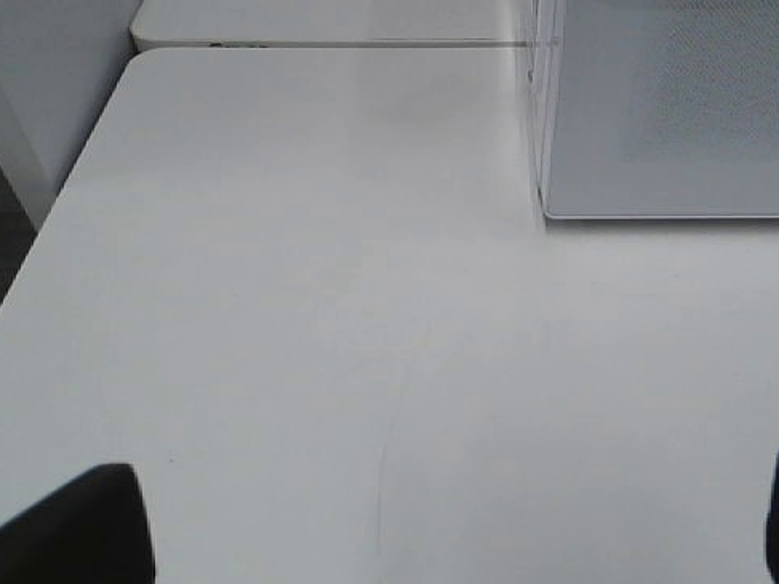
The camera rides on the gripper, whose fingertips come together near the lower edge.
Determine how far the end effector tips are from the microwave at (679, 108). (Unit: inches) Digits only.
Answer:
15.7
